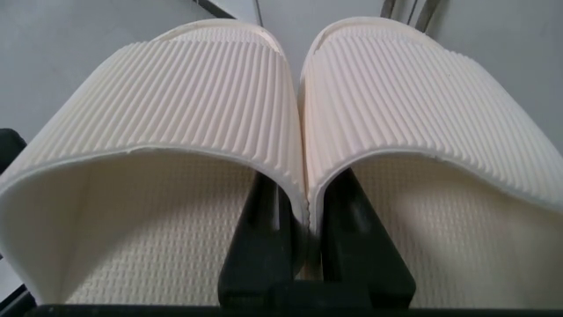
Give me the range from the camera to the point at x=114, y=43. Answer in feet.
4.2 feet
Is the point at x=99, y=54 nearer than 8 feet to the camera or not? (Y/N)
Y
